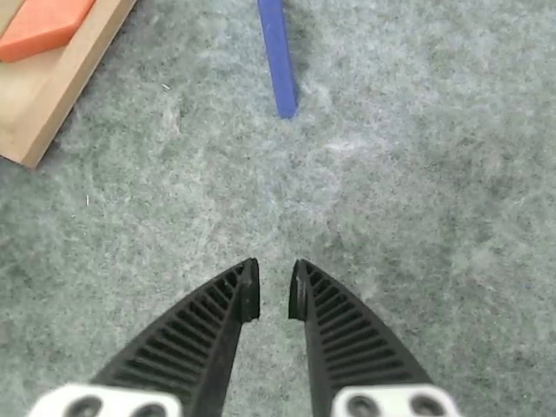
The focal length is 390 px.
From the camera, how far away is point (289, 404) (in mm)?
154

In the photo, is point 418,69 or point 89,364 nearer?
point 89,364

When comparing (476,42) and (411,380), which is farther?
(476,42)

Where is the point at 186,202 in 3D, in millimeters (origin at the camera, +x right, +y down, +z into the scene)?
(-42, -3, 165)

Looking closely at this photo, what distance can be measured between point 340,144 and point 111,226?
103 millimetres

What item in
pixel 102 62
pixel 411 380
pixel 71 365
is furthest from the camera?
pixel 102 62

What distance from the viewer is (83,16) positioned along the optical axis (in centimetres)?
16.6

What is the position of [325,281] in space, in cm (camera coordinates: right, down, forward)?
(1.2, 2.2, 12.0)

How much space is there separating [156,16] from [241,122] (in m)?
0.063

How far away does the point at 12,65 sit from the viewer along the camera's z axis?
0.558ft

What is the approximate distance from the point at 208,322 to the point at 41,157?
115 mm

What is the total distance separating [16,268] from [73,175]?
0.043 meters

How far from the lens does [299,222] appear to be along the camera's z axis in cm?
16.6

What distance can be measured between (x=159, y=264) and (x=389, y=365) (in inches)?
4.16

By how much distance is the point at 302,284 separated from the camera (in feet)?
0.391

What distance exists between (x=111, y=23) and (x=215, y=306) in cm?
13.5

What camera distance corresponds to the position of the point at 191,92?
17.3cm

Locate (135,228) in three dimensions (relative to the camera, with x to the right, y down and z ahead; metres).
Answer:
(-0.062, 0.008, 0.163)

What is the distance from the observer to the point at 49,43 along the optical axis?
16.6 cm

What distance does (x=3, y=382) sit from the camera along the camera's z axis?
0.150m

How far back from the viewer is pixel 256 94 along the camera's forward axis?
0.175 meters

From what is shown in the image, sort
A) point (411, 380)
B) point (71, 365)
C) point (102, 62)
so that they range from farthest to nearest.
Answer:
point (102, 62) → point (71, 365) → point (411, 380)
